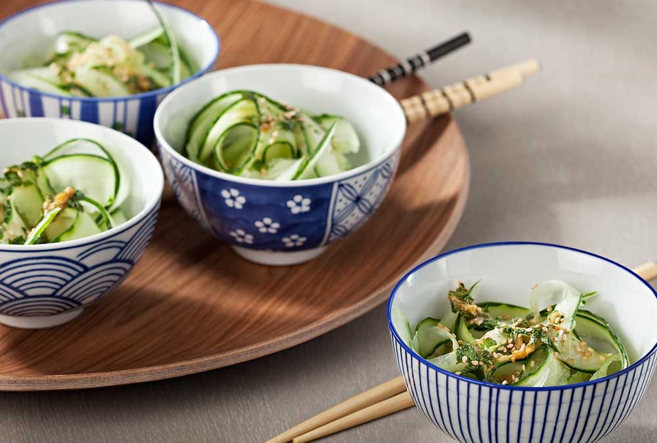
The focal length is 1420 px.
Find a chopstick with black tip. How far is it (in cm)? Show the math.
Location: (419, 60)
Endpoints: (373, 82), (469, 36)
Apparent size = sqrt((469 - 373)**2 + (82 - 36)**2) = 106 px
Physical size ~ 6.3 cm
Depth = focal length * physical size / apparent size = 1420 * 6.3 / 106 = 84.4 cm
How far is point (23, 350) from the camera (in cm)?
63.4
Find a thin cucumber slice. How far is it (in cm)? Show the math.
Location: (84, 176)
Endpoints: (44, 165), (117, 186)
Apparent size = sqrt((117 - 44)**2 + (186 - 165)**2) = 76 px
Physical size ~ 3.6 cm
Depth = focal length * physical size / apparent size = 1420 * 3.6 / 76 = 67.3 cm
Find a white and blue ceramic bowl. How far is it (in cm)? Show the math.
Location: (291, 202)
Endpoints: (169, 180), (399, 147)
Apparent size = sqrt((399 - 169)**2 + (180 - 147)**2) = 232 px
Physical size ~ 11.2 cm
Depth = focal length * physical size / apparent size = 1420 * 11.2 / 232 = 68.6 cm
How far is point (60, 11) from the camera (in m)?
0.808
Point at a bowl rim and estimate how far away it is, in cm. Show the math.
Location: (281, 183)
Endpoints: (155, 130), (405, 132)
Apparent size = sqrt((405 - 155)**2 + (132 - 130)**2) = 250 px
Physical size ~ 11.7 cm
Depth = focal length * physical size / apparent size = 1420 * 11.7 / 250 = 66.5 cm
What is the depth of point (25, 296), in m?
0.613
